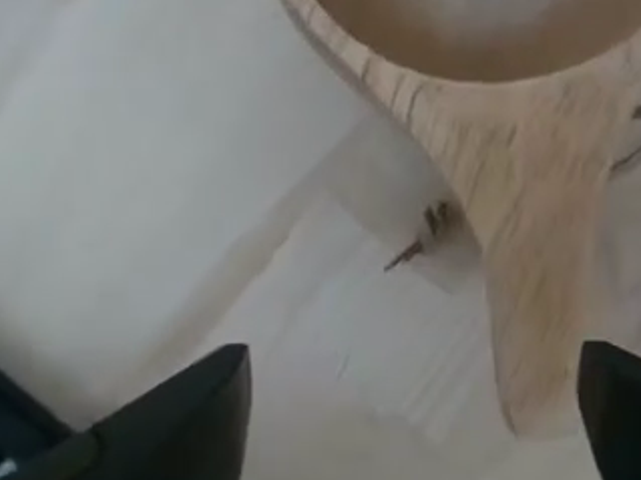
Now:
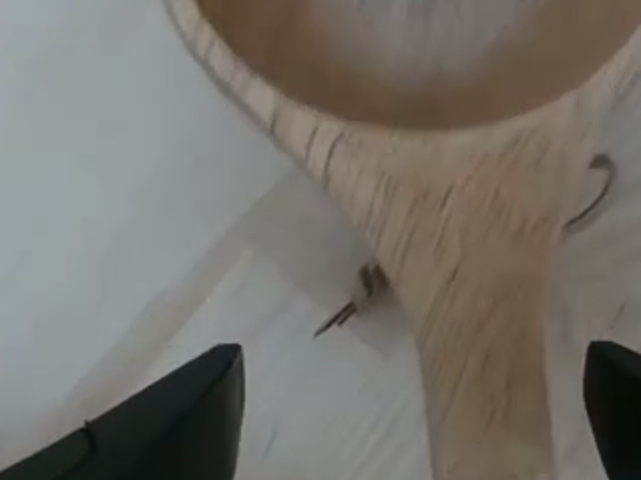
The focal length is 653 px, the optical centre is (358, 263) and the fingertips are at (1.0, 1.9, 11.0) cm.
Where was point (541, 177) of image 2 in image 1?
[592, 121]
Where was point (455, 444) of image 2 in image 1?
[514, 350]
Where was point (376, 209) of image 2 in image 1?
[450, 148]
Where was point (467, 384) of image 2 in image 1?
[525, 301]
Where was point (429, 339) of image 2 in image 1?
[494, 260]
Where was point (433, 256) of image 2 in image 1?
[499, 186]
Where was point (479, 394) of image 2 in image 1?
[536, 311]
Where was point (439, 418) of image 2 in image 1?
[501, 328]
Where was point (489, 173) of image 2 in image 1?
[547, 117]
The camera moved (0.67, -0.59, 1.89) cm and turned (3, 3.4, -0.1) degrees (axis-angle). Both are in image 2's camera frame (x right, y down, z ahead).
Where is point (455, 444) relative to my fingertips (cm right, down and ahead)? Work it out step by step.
In image 1: (514, 350)
Lens distortion: small
With the camera's turn undone = (514, 350) rotated by (-3, -3.4, 0.1) degrees = (474, 384)
Disparity in y = 384 - 444 = -60 px
Pixels from centre = 384 - 263 = 121 px
Depth = (focal length · move down - pixels from centre · move ahead) / disparity = (653 · (-0.59) - 121 · 1.89) / (-60) = (-385.27 - 228.69) / (-60) = -613.96 / (-60) = 10.2 cm
Right of the camera = (x - centre x) · depth / focal length = (455 - 358) · 10.2 / 653 = 1.5 cm
Down from the camera = (y - centre y) · depth / focal length = (444 - 263) · 10.2 / 653 = 2.8 cm
From the fingertips = (right, down, depth) - fingertips = (1.5, 2.8, 10.2) - (1.0, 1.9, 11.0) = (0.5, 0.9, -0.8) cm
Between the fingers? yes
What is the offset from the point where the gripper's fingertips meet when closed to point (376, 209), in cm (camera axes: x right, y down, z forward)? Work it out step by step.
In image 1: (450, 148)
Lens distortion: small
With the camera's turn undone = (450, 148) rotated by (-3, -3.4, 0.1) degrees = (410, 184)
Disparity in x = 410 - 376 = 34 px
Pixels from centre = 410 - 358 = 52 px
Depth = (focal length · move right - pixels from centre · move ahead) / disparity = (653 · 0.67 - 52 · 1.89) / 34 = (437.51 - 98.28) / 34 = 339.23 / 34 = 10.0 cm
Right of the camera = (x - centre x) · depth / focal length = (376 - 358) · 10.0 / 653 = 0.3 cm
Down from the camera = (y - centre y) · depth / focal length = (209 - 263) · 10.0 / 653 = -0.8 cm
From the fingertips = (right, down, depth) - fingertips = (0.3, -0.8, 10.0) - (1.0, 1.9, 11.0) = (-0.7, -2.7, -1.0) cm
Between the fingers? no
